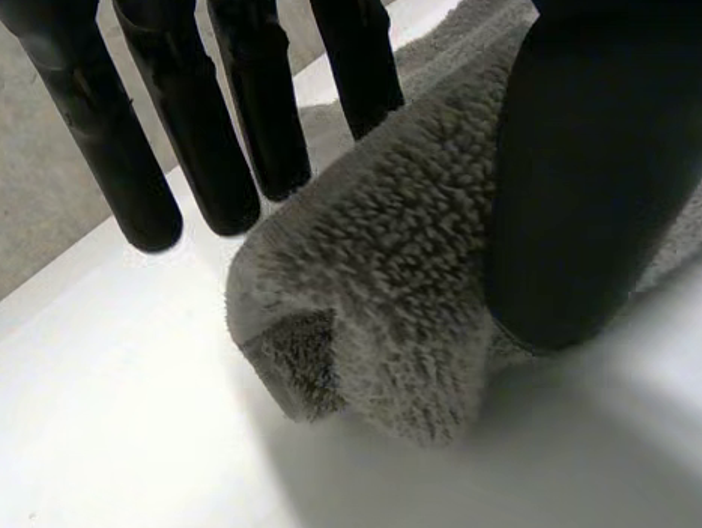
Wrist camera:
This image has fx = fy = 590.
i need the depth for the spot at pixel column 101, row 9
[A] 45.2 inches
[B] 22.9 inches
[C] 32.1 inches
B
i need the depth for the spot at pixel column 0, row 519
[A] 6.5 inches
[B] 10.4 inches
B
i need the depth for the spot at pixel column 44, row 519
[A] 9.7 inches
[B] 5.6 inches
A
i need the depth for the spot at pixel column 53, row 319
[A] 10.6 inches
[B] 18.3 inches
B
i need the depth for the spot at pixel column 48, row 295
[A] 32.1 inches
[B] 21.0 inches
B
